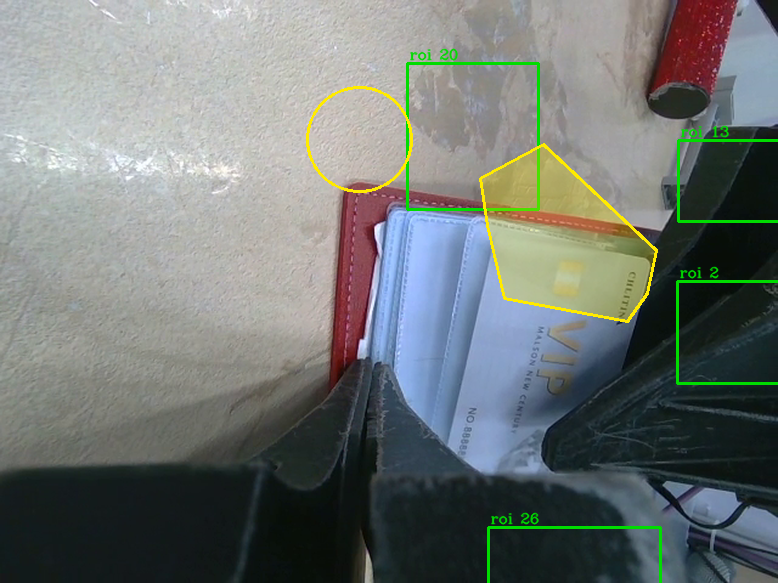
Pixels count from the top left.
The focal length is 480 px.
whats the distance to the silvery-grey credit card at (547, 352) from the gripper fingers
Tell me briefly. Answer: Measured at the fingertips, my distance to the silvery-grey credit card at (547, 352) is 0.058 meters.
